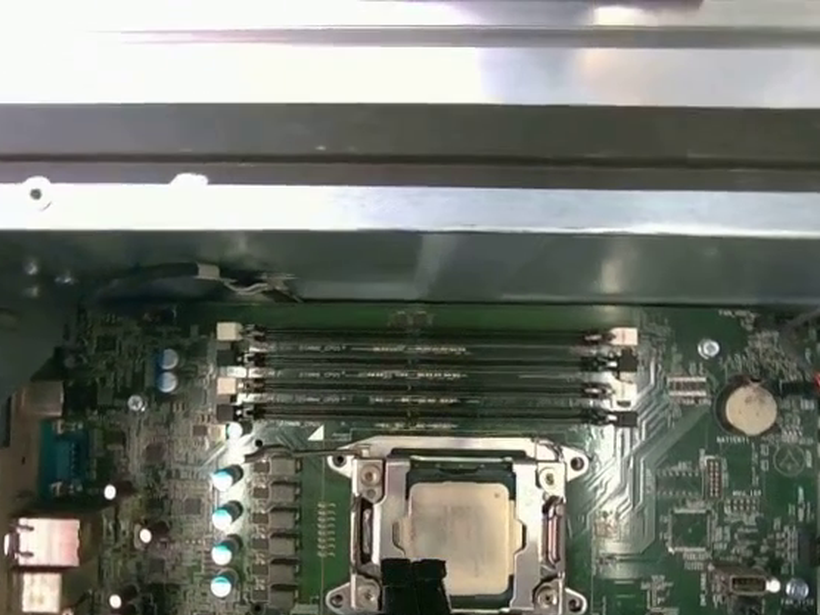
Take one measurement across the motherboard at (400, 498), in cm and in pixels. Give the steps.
Real size: about 30.3 cm
Opposite edges: (37, 490), (814, 508)
Size in pixels = sqrt((814 - 37)^2 + (508 - 490)^2) = 777 px
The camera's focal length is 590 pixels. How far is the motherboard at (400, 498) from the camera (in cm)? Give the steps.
Depth = focal length * real size / size in pixels = 590 * 30.3 / 777 = 23.0 cm
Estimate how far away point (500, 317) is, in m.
0.231
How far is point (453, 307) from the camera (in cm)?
23.0
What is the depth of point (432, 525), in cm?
22.4
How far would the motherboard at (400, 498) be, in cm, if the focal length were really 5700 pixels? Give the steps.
Depth = focal length * real size / size in pixels = 5700 * 30.3 / 777 = 222.3 cm
